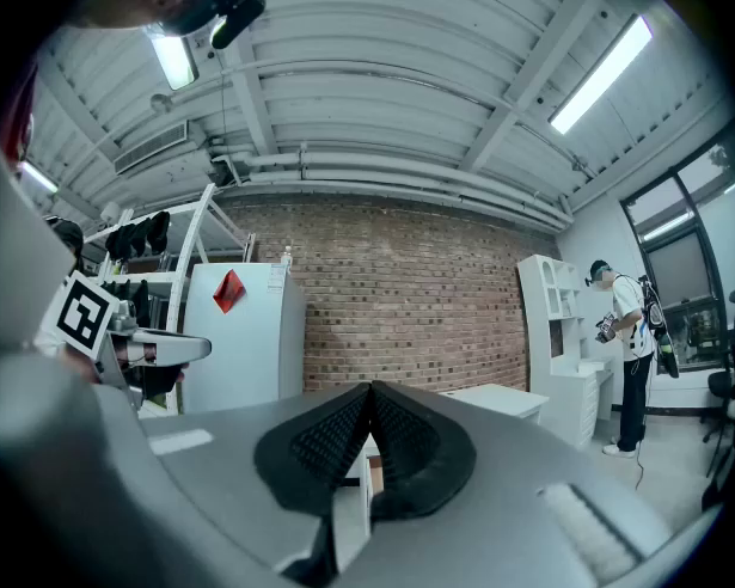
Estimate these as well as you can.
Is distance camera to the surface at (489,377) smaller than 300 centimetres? yes
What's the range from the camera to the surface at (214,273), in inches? I'd estimate 27.7 inches.
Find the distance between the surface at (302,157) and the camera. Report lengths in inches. Looks like 45.5 inches.
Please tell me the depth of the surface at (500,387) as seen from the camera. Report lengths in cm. Looks like 117.2 centimetres.
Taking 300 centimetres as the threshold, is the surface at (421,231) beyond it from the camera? no
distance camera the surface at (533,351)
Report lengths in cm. Around 133.1 centimetres.
